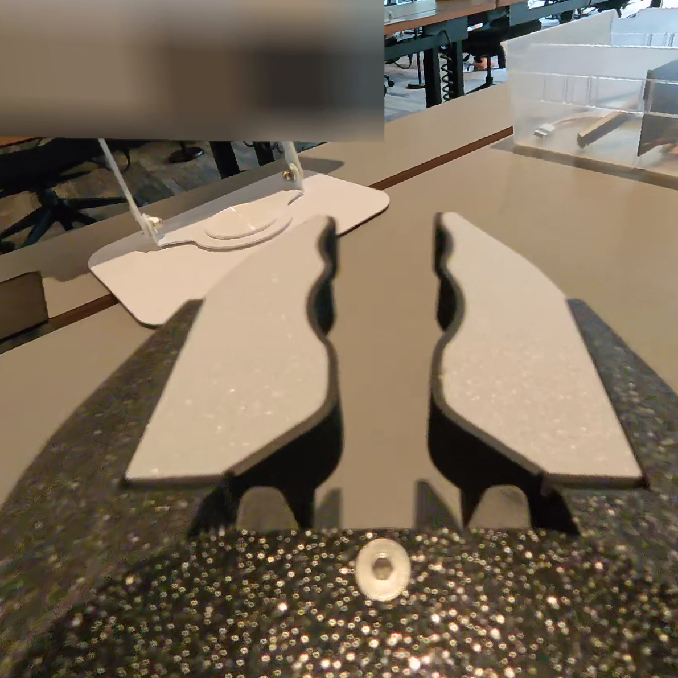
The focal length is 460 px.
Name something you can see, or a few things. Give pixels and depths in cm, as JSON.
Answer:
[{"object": "grey table", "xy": [580, 281], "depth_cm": 26.7}]

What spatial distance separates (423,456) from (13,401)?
0.763 ft

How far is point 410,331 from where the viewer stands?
0.27m

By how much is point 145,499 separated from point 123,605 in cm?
1.5

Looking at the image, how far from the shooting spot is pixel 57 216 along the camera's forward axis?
7.254ft

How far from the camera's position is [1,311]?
370mm

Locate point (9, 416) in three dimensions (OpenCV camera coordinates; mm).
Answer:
(-174, 36, 279)

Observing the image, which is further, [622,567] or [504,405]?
[504,405]

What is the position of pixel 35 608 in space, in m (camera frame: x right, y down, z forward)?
(-0.032, 0.027, 0.059)

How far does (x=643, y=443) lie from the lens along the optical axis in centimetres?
6.5

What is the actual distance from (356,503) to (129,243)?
0.32 m

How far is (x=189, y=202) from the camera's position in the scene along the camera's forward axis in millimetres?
472

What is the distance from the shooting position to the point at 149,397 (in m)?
0.08

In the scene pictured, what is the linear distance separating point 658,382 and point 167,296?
317 millimetres

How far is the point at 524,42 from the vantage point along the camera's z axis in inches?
15.65

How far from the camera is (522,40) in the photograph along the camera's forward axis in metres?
0.40
